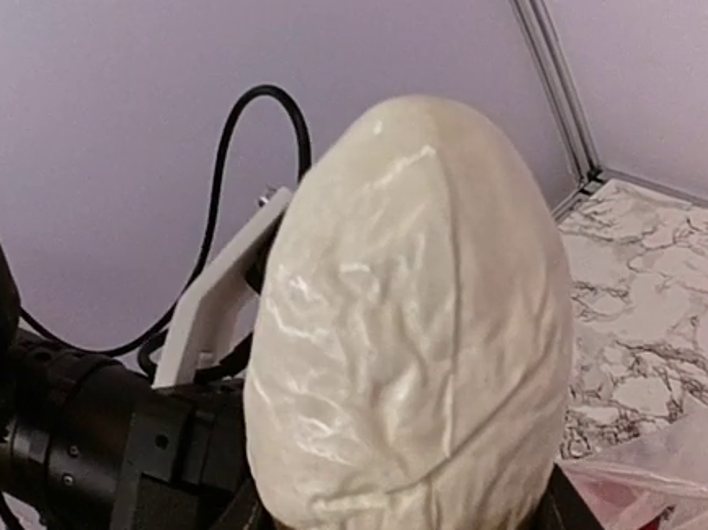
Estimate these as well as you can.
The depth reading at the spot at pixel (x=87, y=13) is 48.6 centimeters.
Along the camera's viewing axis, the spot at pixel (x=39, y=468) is 14.1 centimeters out.
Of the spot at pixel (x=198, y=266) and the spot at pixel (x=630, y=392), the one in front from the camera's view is the spot at pixel (x=630, y=392).
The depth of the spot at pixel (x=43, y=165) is 51.7 centimeters.
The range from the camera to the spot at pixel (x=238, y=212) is 61.7 centimeters.
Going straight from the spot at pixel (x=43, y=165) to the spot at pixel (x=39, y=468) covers 46.9 centimeters.
